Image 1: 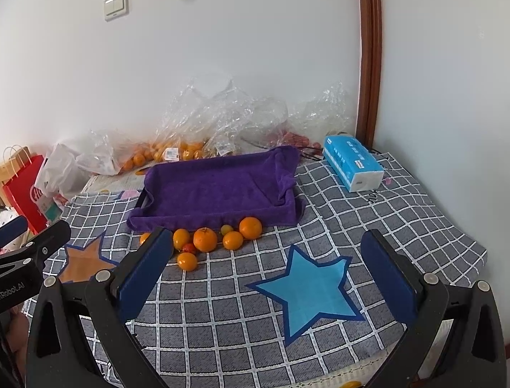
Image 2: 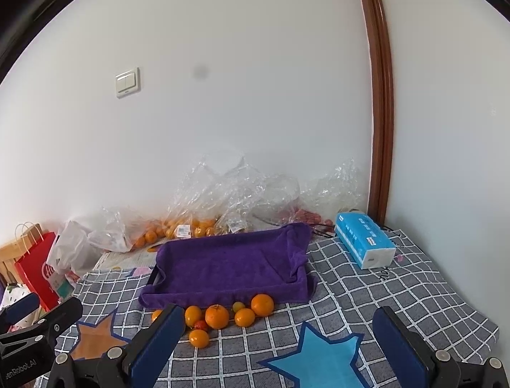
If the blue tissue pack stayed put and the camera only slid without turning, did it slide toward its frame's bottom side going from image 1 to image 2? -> No.
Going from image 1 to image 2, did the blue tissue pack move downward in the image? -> Yes.
